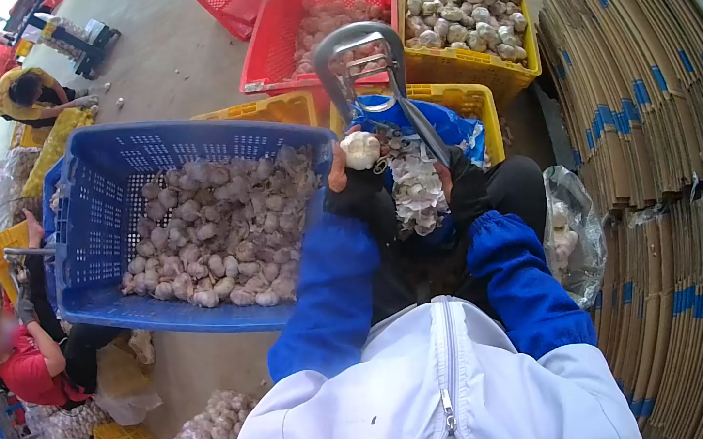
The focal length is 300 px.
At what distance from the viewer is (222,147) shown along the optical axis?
617 mm

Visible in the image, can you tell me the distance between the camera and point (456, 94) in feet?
2.11

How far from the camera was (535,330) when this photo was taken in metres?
0.30

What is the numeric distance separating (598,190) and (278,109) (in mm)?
879

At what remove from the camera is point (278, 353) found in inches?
13.30

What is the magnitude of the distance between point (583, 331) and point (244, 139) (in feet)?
2.23

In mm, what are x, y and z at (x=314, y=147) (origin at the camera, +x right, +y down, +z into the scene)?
(-78, -156, 622)

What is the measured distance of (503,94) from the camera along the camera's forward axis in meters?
0.78

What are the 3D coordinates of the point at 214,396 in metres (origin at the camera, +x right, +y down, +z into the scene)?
(-0.513, 0.669, 0.896)

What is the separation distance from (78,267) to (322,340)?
0.52 metres

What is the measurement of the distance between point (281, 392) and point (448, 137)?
1.657ft

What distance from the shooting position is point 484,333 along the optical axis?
12.01 inches

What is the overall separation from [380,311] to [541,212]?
13.12 inches

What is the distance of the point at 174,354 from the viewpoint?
105.1cm

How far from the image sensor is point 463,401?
20.5cm

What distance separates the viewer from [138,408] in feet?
2.98

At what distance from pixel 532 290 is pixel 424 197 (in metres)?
0.26

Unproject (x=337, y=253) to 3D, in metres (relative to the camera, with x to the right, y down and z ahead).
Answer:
(-0.019, 0.045, 0.393)
